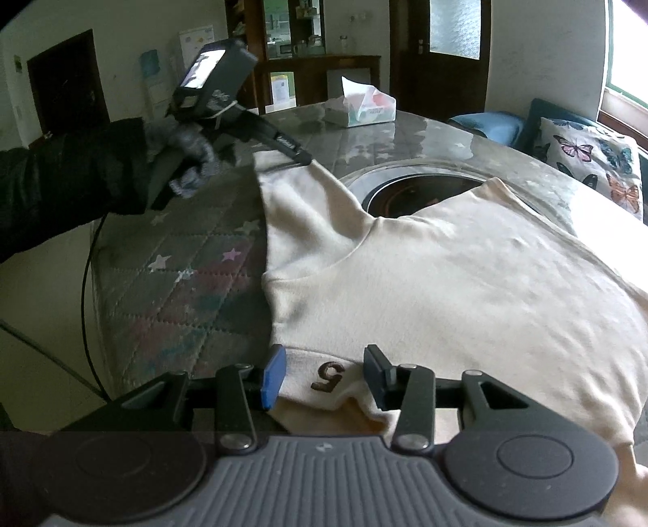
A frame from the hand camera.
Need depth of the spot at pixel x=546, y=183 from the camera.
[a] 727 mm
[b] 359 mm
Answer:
[b]
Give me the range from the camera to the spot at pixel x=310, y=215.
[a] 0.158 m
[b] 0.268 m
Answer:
[b]
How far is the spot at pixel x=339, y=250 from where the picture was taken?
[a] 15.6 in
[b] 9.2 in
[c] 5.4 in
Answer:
[b]
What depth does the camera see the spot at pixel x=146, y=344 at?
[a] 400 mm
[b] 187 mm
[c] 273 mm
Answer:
[b]
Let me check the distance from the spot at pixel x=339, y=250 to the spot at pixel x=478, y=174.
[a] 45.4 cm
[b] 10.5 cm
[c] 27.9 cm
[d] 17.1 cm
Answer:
[c]
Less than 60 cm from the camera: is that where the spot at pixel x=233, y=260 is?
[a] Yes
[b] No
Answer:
[a]
